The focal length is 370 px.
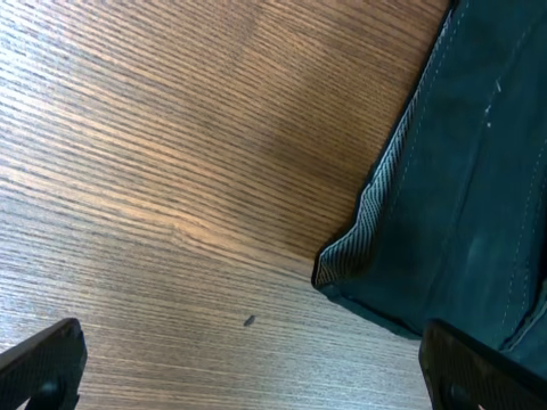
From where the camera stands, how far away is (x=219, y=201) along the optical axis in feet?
0.509

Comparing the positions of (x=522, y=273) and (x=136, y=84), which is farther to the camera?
(x=522, y=273)

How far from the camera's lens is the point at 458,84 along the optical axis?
0.566ft

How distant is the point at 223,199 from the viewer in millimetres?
156

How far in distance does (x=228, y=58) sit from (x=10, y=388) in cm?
12.3

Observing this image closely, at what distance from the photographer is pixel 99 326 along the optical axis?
6.00 inches

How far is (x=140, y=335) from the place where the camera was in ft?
0.521

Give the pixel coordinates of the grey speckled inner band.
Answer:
(367, 219)

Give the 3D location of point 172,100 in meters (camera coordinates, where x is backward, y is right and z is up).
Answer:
(-0.140, -0.039, 0.040)

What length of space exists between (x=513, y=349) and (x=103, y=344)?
9.03 inches

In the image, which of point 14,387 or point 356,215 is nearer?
point 14,387

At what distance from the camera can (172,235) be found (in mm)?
153

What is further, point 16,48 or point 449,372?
point 16,48

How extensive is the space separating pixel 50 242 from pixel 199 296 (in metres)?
0.064

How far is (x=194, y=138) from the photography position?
5.75 inches

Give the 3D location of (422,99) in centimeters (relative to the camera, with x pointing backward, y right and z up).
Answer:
(-17.0, 6.7, 4.8)

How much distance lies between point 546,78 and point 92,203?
0.218m

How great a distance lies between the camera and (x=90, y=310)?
5.89 inches
